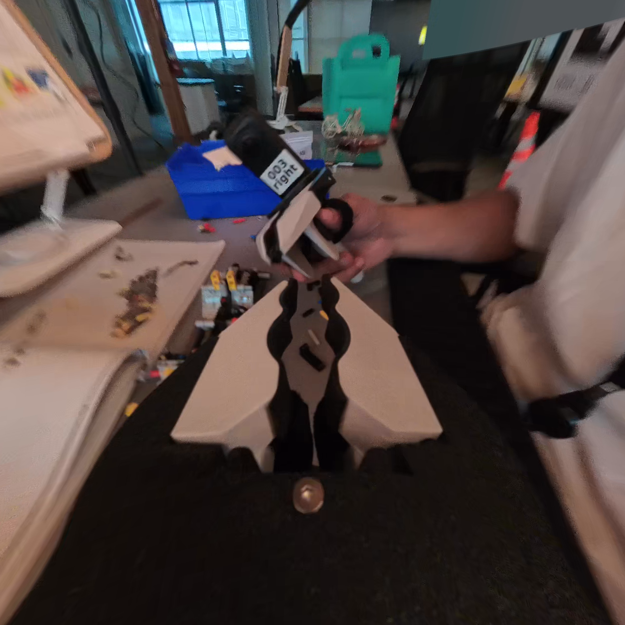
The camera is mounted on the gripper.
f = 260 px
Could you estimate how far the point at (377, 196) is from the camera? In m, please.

0.623

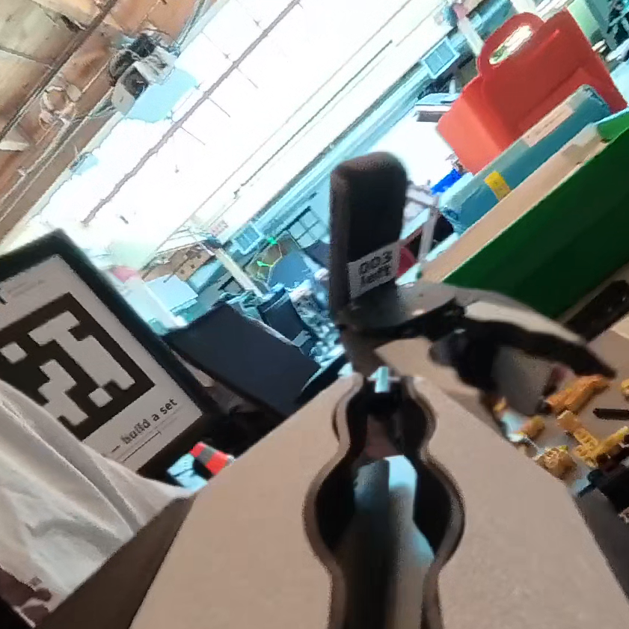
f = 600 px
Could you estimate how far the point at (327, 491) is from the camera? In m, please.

0.095

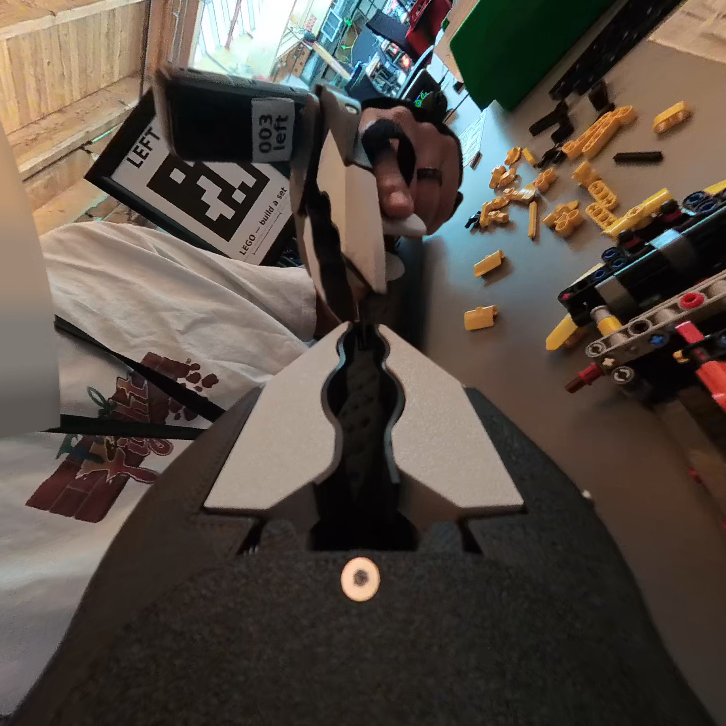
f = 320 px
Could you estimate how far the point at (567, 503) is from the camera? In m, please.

0.064

